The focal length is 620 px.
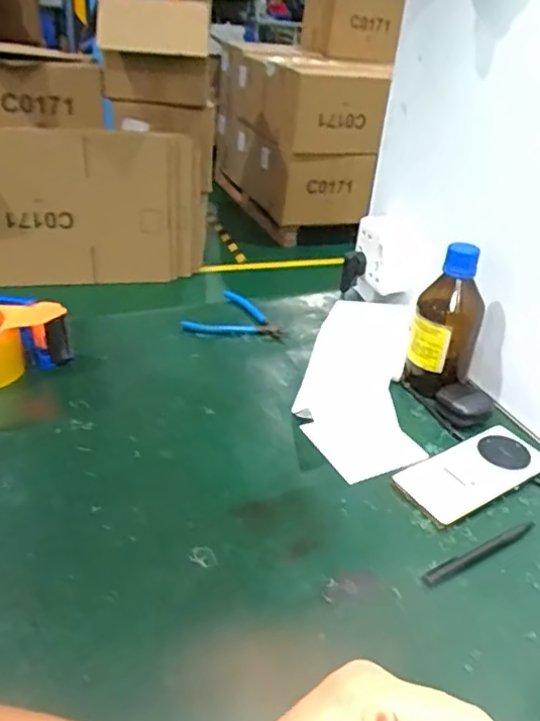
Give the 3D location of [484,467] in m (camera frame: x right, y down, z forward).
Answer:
(0.225, 0.112, 0.638)

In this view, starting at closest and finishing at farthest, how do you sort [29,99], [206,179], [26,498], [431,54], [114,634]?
[114,634] < [26,498] < [431,54] < [29,99] < [206,179]

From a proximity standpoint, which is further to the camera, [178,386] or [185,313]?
[185,313]

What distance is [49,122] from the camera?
233.0cm

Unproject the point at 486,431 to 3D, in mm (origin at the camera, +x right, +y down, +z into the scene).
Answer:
(244, 81, 692)

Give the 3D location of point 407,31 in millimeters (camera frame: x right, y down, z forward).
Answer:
(182, -434, 830)

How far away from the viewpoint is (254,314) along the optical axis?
931mm

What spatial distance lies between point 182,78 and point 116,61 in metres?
0.25

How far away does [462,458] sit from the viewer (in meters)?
0.65

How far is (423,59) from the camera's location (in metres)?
0.80

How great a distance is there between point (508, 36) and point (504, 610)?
1.960 ft

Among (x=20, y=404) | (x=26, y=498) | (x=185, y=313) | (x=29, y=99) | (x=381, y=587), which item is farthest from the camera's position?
(x=29, y=99)

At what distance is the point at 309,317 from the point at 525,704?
60.2 cm

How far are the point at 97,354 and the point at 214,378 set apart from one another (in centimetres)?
15.9

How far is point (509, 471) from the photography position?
0.64 meters

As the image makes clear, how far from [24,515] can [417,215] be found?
629 millimetres

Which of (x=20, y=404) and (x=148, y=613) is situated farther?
(x=20, y=404)

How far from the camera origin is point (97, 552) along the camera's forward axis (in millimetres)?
527

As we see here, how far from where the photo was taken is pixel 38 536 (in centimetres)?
53.7

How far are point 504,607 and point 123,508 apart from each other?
1.136ft

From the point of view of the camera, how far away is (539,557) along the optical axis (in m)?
0.55

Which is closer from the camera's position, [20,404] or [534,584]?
[534,584]

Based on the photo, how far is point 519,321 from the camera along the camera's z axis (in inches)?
29.29
